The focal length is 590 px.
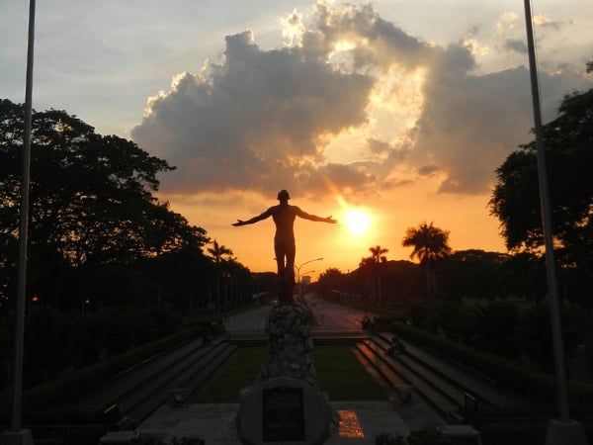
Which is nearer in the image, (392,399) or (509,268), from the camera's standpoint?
(392,399)

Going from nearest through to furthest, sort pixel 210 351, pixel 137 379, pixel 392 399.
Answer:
1. pixel 392 399
2. pixel 137 379
3. pixel 210 351

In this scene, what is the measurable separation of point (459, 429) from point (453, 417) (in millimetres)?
3557

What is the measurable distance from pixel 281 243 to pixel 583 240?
28.1 metres

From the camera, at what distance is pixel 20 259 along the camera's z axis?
13107mm

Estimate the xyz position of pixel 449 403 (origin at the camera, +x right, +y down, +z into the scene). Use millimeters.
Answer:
(5266, 6257, 20364)

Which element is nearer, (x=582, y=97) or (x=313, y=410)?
(x=313, y=410)

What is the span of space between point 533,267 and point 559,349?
3041 centimetres

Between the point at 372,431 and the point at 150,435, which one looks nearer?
the point at 150,435

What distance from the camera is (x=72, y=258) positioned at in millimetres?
42485

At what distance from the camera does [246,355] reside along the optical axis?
3882 cm

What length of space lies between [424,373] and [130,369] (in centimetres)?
1416

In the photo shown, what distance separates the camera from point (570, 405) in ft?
50.3

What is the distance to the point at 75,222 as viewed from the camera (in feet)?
130

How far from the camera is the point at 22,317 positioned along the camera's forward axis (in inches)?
513

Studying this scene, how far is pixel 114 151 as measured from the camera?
133ft

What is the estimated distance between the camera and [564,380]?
1228 cm

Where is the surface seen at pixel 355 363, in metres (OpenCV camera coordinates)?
(3.30, 7.91, 33.12)

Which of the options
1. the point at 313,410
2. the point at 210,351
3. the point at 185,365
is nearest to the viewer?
the point at 313,410

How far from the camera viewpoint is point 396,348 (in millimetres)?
35197

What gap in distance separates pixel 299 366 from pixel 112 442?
14.2ft

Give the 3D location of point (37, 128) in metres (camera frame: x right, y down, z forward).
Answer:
(-17.05, -6.20, 38.60)

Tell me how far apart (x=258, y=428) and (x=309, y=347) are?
2348mm
